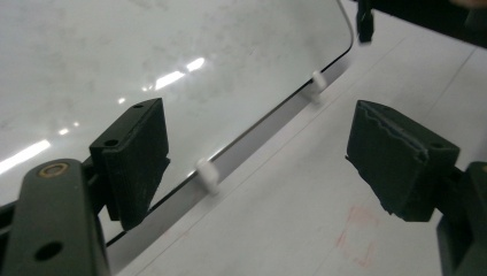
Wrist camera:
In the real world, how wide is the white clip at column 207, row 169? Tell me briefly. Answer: 0.6 inches, roughly.
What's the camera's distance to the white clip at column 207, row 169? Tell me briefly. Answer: Estimated at 8.0 inches.
